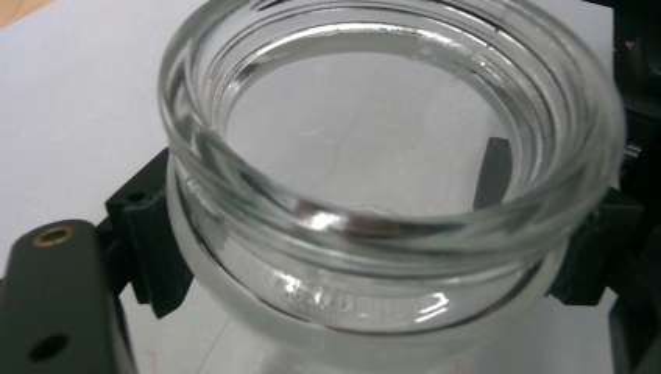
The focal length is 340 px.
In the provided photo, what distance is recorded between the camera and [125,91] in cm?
26.0

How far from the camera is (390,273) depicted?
0.072 meters

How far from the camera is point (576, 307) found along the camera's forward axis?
0.196 metres

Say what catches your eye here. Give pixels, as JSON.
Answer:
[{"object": "clear glass jar", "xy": [374, 204]}]

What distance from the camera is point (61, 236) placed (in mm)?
69

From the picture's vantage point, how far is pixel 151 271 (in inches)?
3.07

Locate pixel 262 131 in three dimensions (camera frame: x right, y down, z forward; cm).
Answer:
(-4.8, -3.9, 23.9)

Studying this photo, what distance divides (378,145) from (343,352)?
182 mm

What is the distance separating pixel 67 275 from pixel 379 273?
0.058 meters

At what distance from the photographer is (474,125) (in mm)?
252

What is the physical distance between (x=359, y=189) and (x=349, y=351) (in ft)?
0.500

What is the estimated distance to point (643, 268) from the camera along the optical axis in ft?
0.222

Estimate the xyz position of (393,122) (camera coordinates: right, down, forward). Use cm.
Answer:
(4.6, -4.8, 24.9)

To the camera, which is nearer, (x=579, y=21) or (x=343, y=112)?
(x=343, y=112)

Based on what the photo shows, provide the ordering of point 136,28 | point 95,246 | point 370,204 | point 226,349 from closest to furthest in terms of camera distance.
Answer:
point 95,246 → point 226,349 → point 370,204 → point 136,28

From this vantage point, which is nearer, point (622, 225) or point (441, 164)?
point (622, 225)

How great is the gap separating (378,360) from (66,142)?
258mm

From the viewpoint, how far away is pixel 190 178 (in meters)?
0.084
